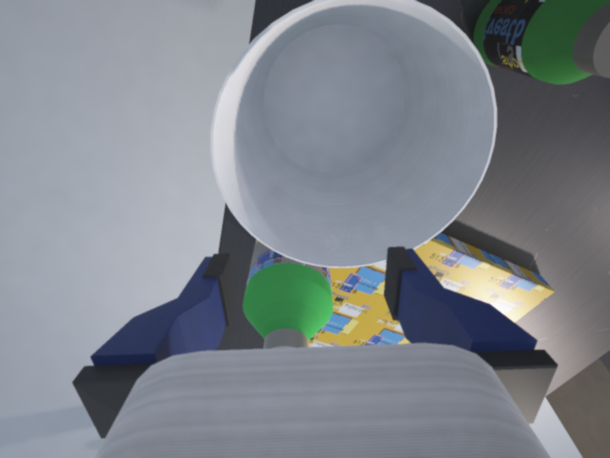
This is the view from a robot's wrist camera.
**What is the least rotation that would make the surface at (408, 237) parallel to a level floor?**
90°

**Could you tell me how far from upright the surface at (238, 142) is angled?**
5°

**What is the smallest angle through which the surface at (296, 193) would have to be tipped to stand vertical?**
9°

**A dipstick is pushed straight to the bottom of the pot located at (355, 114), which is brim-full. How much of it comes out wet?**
0.107 meters

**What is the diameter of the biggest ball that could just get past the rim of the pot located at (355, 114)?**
0.133 meters

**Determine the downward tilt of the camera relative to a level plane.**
55°

